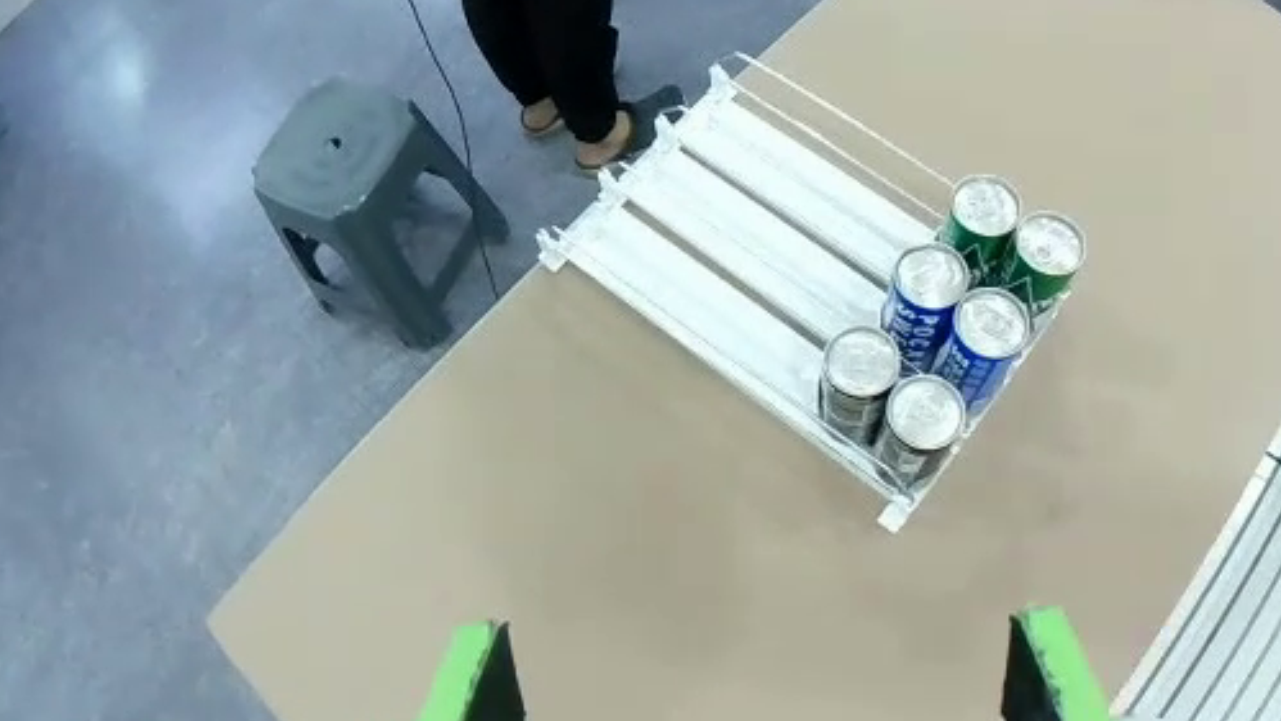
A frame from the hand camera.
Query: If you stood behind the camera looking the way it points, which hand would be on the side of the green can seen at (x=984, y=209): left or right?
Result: Right.
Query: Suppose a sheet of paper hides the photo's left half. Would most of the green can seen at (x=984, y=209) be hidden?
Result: No.
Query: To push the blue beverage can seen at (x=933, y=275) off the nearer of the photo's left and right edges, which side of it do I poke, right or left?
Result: Left.
